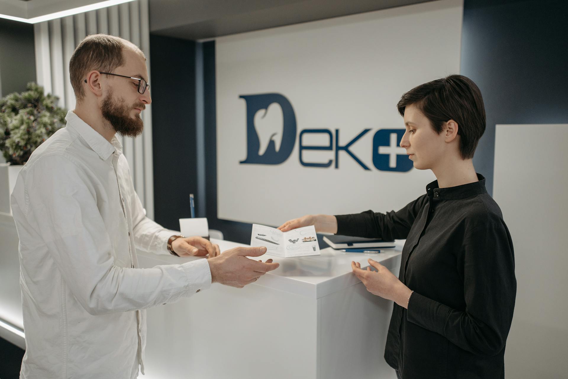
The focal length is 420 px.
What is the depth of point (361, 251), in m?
1.98
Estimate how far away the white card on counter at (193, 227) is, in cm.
203.7
